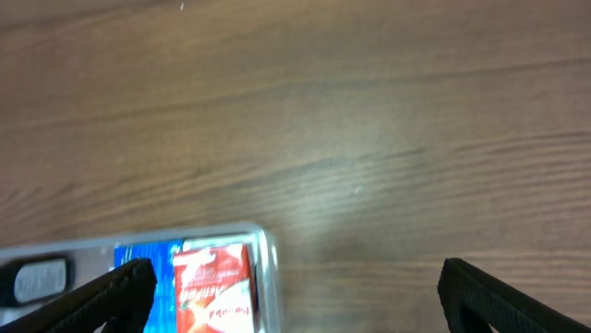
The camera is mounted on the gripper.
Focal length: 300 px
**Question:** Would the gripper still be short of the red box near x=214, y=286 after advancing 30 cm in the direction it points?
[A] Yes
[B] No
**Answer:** B

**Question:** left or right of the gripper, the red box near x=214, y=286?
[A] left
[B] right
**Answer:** A

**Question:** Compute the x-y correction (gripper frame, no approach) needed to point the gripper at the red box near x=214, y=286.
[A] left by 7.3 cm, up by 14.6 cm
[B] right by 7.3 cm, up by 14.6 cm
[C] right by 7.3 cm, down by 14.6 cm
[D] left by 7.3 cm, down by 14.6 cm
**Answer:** D

